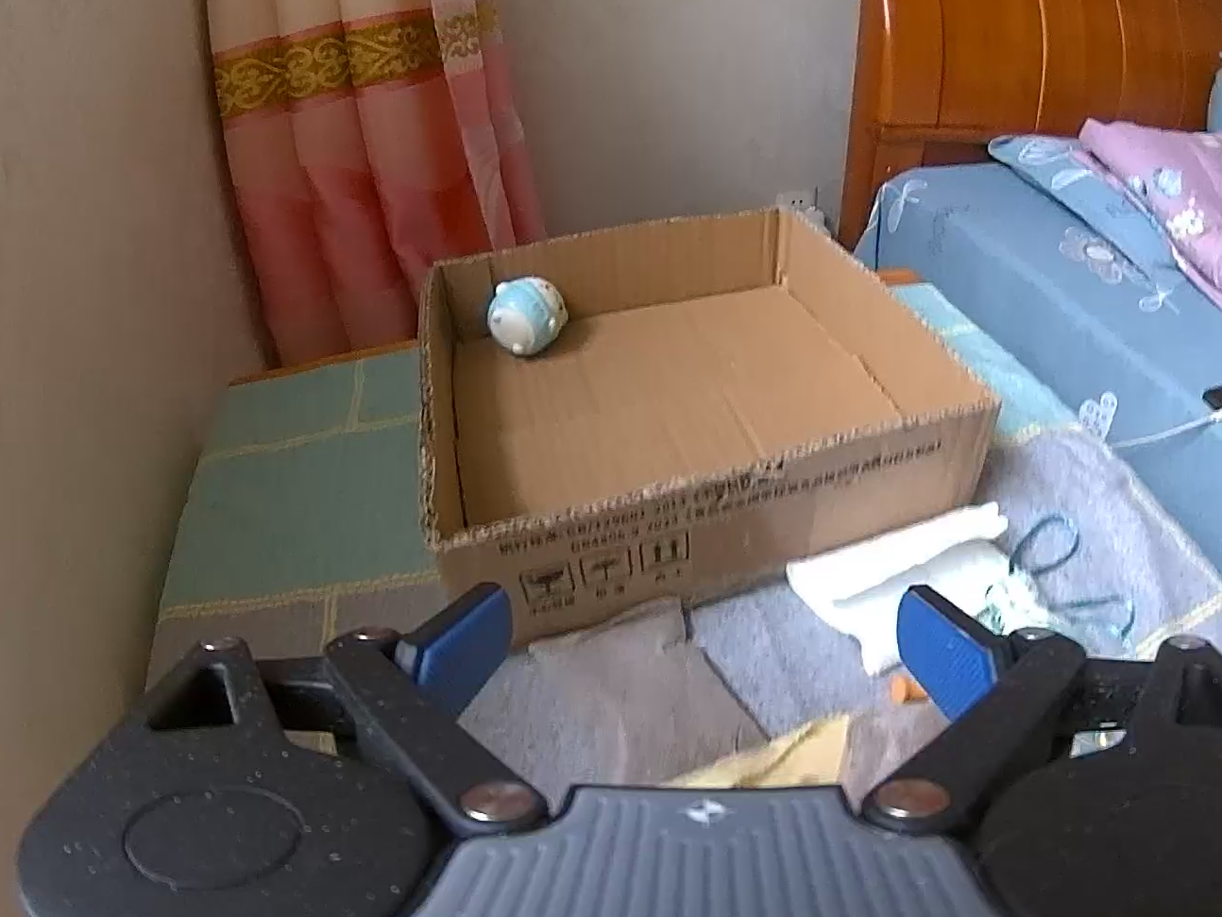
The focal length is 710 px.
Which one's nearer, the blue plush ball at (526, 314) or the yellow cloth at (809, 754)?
The yellow cloth.
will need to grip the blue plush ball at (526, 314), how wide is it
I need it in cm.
~4.9 cm.
